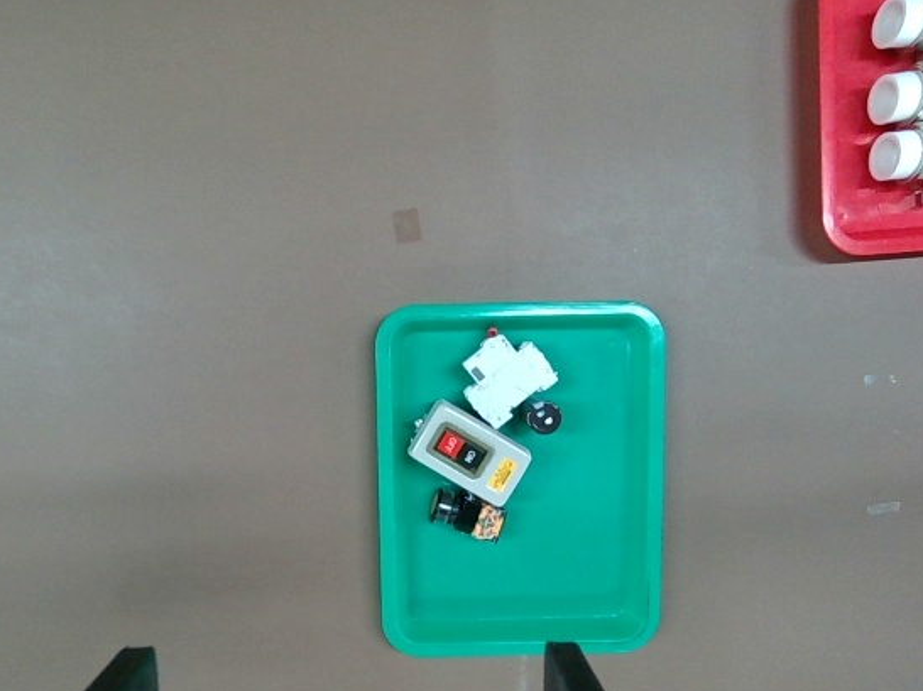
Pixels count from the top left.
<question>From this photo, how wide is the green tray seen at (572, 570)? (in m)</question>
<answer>0.262 metres</answer>
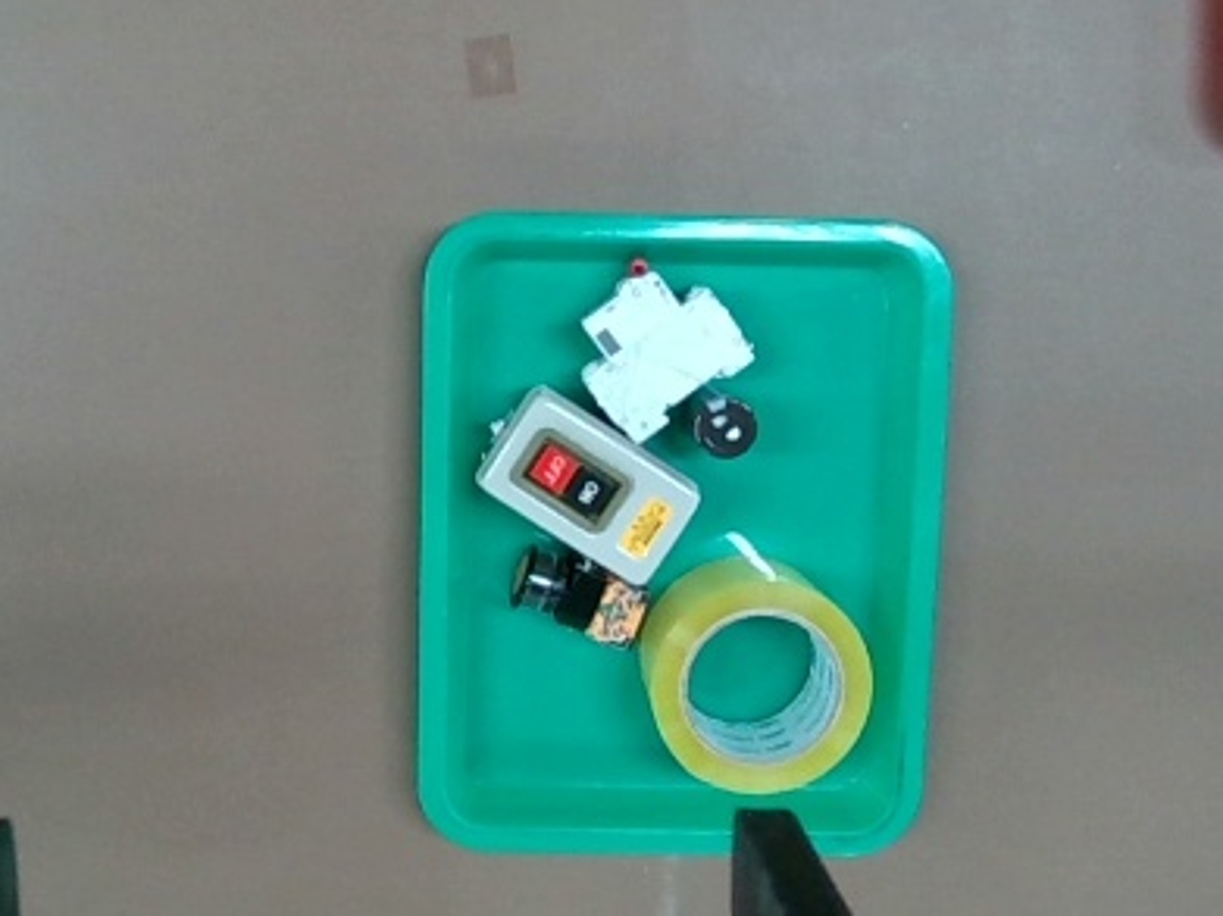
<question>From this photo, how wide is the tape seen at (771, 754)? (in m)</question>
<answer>0.110 metres</answer>
